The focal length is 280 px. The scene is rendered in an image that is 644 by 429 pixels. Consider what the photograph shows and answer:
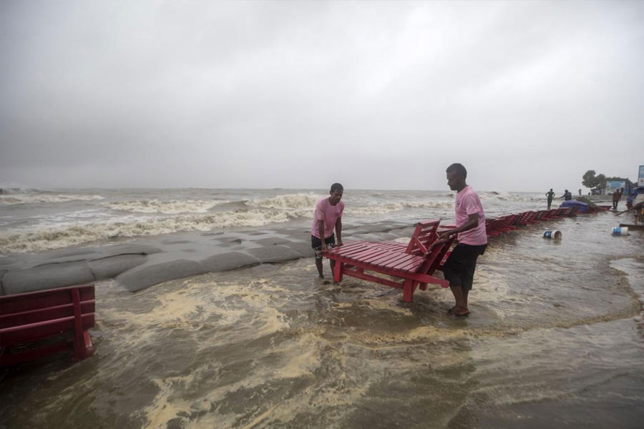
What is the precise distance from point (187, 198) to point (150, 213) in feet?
56.6

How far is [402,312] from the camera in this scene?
4.07 meters

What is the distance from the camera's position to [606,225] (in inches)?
549

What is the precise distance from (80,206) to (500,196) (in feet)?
235

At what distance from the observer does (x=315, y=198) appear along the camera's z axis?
1120 inches

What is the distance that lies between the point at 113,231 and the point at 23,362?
354 inches

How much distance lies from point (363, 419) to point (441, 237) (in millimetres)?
2394

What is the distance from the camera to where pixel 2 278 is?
16.9 ft

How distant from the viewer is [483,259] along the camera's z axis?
714 cm

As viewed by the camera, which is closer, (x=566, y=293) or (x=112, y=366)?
(x=112, y=366)

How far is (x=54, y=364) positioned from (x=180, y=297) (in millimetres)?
1899

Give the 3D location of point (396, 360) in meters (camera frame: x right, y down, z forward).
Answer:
(0.75, 1.47, 2.85)

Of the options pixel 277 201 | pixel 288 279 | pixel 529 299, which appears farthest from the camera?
pixel 277 201

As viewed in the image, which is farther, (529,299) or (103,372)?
(529,299)

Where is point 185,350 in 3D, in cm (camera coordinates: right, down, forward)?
(-148, 148, 309)

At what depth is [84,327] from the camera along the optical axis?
296cm

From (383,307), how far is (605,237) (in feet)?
37.7

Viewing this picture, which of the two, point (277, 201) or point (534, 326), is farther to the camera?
point (277, 201)

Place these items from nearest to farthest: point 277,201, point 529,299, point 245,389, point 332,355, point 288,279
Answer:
point 245,389, point 332,355, point 529,299, point 288,279, point 277,201

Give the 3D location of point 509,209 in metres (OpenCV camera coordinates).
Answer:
(17.46, -0.43, 26.45)

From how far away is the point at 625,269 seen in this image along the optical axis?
607 centimetres

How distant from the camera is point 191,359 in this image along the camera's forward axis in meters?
2.93

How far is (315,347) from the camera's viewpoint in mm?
3105
